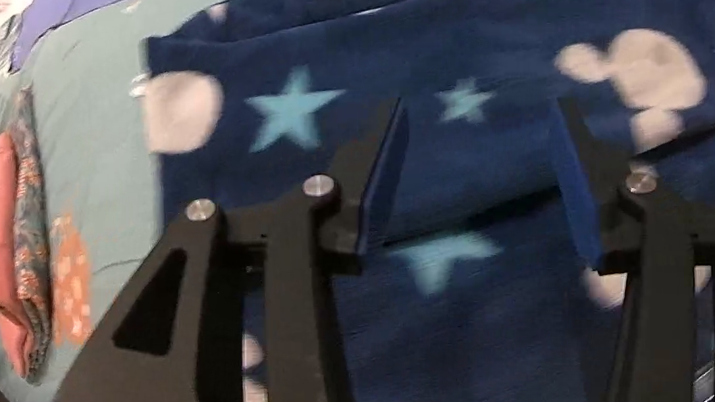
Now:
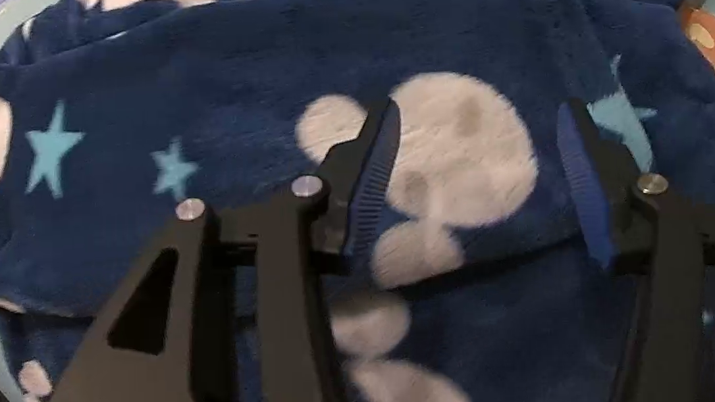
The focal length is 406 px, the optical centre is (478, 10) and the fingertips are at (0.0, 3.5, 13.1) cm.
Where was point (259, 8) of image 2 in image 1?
out of view
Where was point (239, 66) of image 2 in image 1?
[503, 28]
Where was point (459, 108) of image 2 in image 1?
[653, 49]
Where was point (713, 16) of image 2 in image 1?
out of view
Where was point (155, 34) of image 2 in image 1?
[416, 8]
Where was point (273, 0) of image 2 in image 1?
out of view
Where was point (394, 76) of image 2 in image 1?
[611, 32]
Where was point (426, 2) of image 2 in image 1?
out of view
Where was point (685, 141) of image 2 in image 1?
out of view
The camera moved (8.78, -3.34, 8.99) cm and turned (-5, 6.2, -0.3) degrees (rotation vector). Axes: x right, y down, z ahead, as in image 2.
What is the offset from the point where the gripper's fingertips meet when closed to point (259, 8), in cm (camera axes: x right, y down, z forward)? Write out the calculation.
Same point in image 1: out of view, so can't triangulate
Depth ≈ 16.1 cm
Right of the camera ≈ -9.7 cm
Down from the camera ≈ -0.1 cm
Offset = (right, down, depth) - fingertips = (-9.7, -0.1, 16.1) - (0.0, 3.5, 13.1) = (-9.7, -3.6, 3.0) cm
Is that point where the fingertips would close? no
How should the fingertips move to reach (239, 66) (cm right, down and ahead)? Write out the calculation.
Same point in image 1: (503, 28)
Lens distortion: too large to triangulate
Depth ≈ 15.0 cm
Right of the camera ≈ -10.1 cm
Down from the camera ≈ 2.4 cm
Offset = (right, down, depth) - fingertips = (-10.1, 2.4, 15.0) - (0.0, 3.5, 13.1) = (-10.1, -1.1, 1.9) cm
Is that point where the fingertips would close? no
